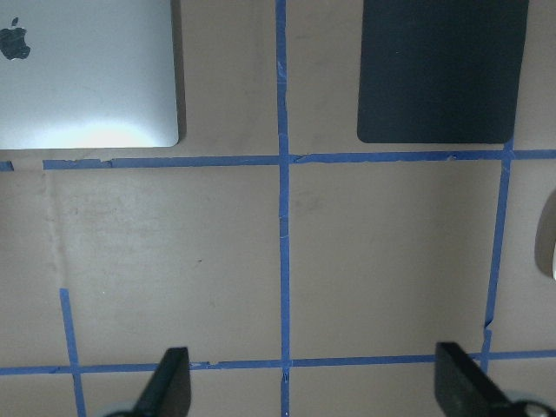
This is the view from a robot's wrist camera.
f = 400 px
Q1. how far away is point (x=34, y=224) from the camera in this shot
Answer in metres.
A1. 0.422 metres

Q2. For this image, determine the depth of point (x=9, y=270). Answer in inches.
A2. 17.0 inches

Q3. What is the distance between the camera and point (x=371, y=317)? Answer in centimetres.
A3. 46.1 centimetres

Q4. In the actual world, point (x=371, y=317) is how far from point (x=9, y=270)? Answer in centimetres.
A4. 40.2 centimetres

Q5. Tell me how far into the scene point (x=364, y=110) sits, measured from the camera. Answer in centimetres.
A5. 40.7 centimetres

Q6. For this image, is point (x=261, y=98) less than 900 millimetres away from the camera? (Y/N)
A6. Y

